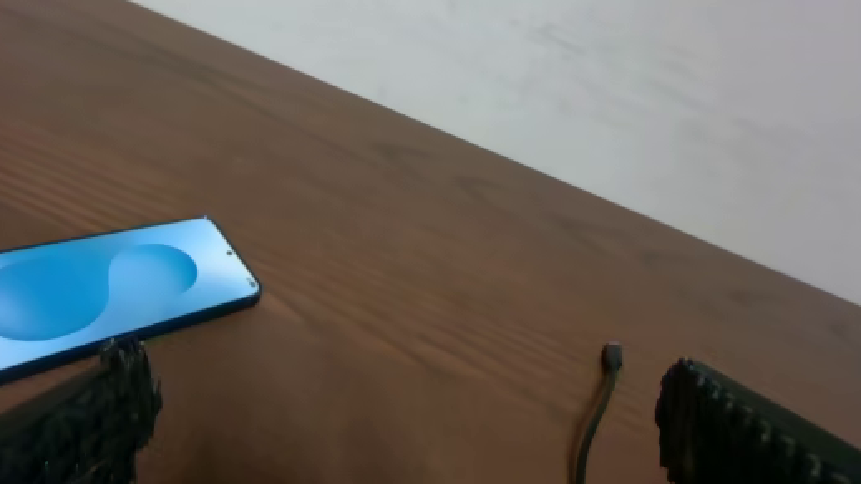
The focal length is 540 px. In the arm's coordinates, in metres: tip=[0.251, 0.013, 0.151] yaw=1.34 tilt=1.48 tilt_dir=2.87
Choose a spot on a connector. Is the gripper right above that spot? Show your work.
Connector: at (612, 355)
Going straight down, the gripper lands: below the picture
Error right in the picture ≈ 0.222 m
Error up in the picture ≈ 0.209 m
Picture right, in the arm's axes = (cos(yaw), sin(yaw)) = (cos(1.34), sin(1.34)) = (0.229, 0.973)
Picture up, in the arm's axes = (-sin(yaw), cos(yaw)) = (-0.973, 0.229)
Move = error right * picture right + error up * picture up = 0.222 * (0.229, 0.973) + 0.209 * (-0.973, 0.229) = (-0.153, 0.264) m
Goal = tip + move = (0.251, 0.013) + (-0.153, 0.264) = (0.098, 0.277) m
Distance to move = sqrt((-0.153)^2 + 0.264^2) = 0.305 m
Lined up (within 0.02 m)? 0.305 >= 0.02, so no
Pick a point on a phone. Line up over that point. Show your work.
Phone: at (62, 299)
Going straight down, the gripper lands: below the picture
Error right in the picture ≈ -0.121 m
Error up in the picture ≈ 0.134 m
Picture right, in the arm's axes = (cos(yaw), sin(yaw)) = (cos(1.34), sin(1.34)) = (0.229, 0.973)
Picture up, in the arm's axes = (-sin(yaw), cos(yaw)) = (-0.973, 0.229)
Move = error right * picture right + error up * picture up = -0.121 * (0.229, 0.973) + 0.134 * (-0.973, 0.229) = (-0.158, -0.087) m
Goal = tip + move = (0.251, 0.013) + (-0.158, -0.087) = (0.093, -0.074) m
Distance to move = sqrt((-0.158)^2 + (-0.087)^2) = 0.180 m
Lined up before moving (within 0.02 m)? 0.180 >= 0.02, so no
